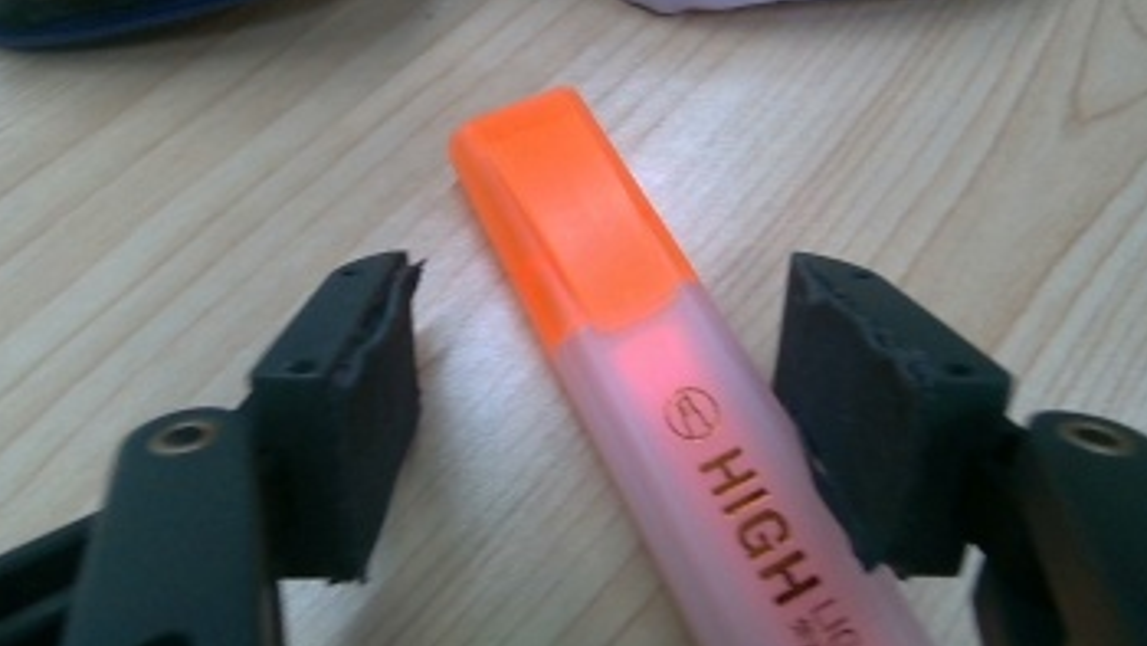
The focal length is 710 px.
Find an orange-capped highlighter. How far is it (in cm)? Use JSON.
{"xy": [807, 631], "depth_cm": 8.3}
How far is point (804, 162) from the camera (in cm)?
12.4
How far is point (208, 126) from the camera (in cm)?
12.6
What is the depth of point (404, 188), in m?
0.121
